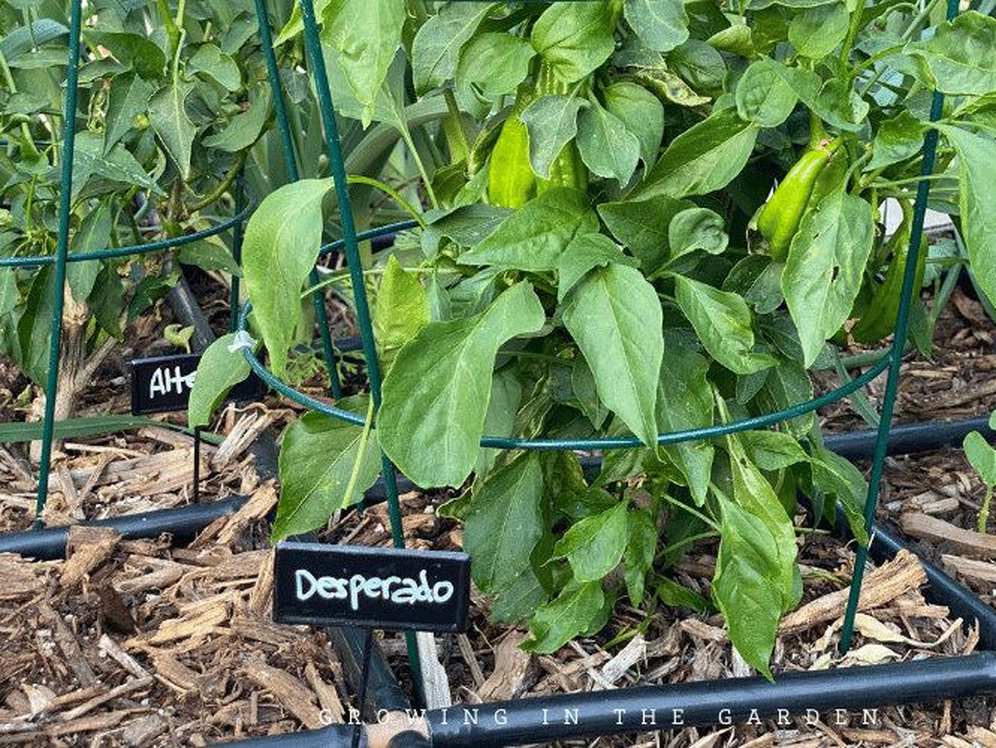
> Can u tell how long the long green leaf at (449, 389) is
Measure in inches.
4.1
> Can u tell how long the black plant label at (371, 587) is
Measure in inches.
3.8
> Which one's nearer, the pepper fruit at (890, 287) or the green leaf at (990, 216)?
green leaf
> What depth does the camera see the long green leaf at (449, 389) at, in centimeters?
74.0
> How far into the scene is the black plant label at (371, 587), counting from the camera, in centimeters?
80.2
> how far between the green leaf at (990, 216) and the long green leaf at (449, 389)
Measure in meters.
0.254
